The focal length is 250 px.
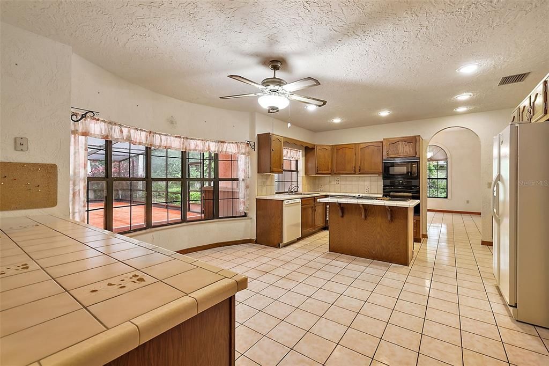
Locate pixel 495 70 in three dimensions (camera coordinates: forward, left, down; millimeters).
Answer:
(2914, -2573, -1310)

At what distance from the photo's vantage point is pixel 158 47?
2.45m

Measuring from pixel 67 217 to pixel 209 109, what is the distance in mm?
2717

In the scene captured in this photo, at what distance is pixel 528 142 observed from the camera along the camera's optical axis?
2.16 m

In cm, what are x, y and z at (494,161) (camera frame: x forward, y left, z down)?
(281, -248, -24)

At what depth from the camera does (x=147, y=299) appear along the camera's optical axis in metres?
0.72

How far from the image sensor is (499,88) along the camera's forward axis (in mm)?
3484

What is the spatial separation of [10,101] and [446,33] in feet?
12.2

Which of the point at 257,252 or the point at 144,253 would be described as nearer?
the point at 144,253

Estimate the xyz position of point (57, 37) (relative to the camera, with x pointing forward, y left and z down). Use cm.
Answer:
(225, 196, -131)

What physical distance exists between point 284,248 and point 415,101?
10.9ft

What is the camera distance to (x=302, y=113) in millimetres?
4855

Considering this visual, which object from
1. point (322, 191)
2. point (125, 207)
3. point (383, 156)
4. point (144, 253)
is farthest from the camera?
point (322, 191)

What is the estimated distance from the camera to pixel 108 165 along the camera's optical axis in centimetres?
317

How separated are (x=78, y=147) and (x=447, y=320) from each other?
3927mm

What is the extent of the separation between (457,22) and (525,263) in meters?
2.12

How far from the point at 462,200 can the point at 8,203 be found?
10.9 metres

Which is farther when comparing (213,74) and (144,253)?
(213,74)

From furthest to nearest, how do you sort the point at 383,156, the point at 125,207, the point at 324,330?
1. the point at 383,156
2. the point at 125,207
3. the point at 324,330

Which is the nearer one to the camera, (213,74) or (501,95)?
(213,74)

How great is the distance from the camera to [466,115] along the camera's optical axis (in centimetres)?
481

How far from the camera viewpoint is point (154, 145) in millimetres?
3627

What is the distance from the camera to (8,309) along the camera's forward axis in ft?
2.13
